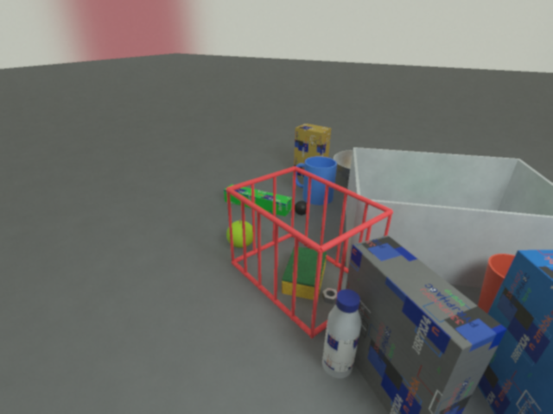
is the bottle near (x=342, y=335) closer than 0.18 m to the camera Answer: nope
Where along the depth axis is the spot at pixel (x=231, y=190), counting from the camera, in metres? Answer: Measured from the camera, the spot at pixel (x=231, y=190) is 0.589 m away.
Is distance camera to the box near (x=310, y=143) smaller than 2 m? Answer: yep
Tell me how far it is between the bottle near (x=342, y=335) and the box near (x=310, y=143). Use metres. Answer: In the real scene, the bottle near (x=342, y=335) and the box near (x=310, y=143) are separated by 0.697 m, point to point.
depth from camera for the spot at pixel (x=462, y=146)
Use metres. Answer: The distance from the camera to the spot at pixel (x=462, y=146) is 1.401 m.
